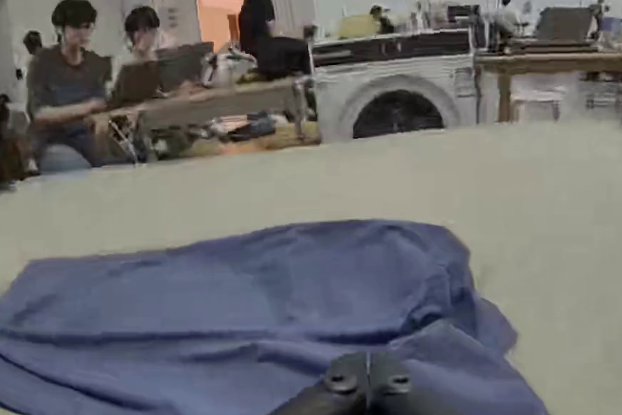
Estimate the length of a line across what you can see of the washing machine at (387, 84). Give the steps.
Real span ≈ 58.1 cm
Opposite edges: (315, 93), (475, 75)
Span in pixels = sqrt((475 - 315)^2 + (93 - 75)^2) = 161 px
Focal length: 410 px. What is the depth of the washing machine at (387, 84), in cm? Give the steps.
Distance = focal length * real span / span in pixels = 410 * 58.1 / 161 = 148.0 cm
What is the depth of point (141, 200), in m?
0.809
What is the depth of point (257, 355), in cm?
31.9
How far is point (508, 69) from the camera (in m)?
1.367
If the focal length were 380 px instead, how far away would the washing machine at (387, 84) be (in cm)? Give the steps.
Distance = focal length * real span / span in pixels = 380 * 58.1 / 161 = 137.1 cm
